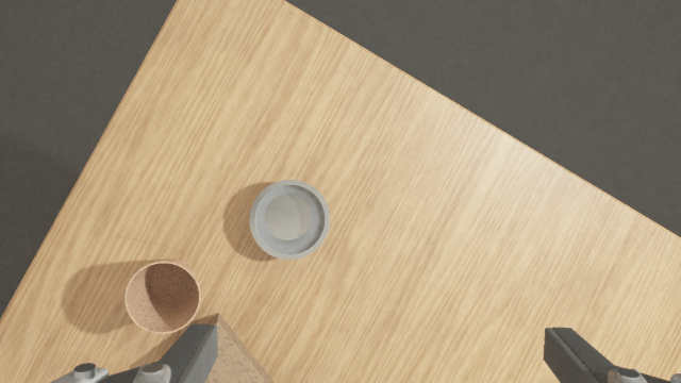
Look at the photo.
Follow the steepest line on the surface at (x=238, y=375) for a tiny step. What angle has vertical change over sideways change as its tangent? ~0 deg
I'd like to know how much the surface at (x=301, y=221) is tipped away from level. ~0 deg
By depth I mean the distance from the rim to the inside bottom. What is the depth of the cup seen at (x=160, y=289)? ~6cm
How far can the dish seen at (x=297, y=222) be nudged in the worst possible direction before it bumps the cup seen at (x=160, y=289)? ~5cm
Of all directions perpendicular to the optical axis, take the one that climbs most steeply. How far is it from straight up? ~80 deg
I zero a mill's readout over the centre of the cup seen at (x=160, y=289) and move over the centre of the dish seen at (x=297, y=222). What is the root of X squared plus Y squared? ~10cm
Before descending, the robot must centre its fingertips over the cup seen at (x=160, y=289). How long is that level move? ~10cm
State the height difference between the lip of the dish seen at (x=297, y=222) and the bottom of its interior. ~2cm
